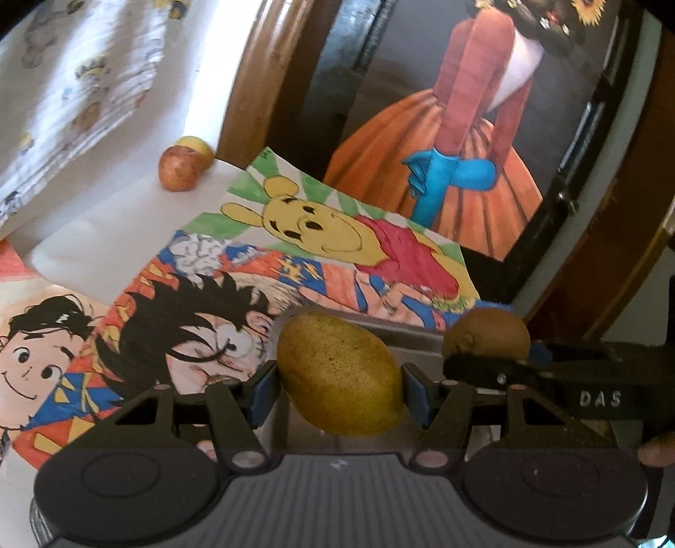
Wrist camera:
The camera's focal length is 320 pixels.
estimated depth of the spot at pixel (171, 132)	0.383 meters
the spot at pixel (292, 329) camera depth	0.140 meters
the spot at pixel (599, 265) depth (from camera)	0.623 meters
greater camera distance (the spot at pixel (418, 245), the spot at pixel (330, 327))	the spot at pixel (418, 245)
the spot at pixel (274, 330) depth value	0.233 meters
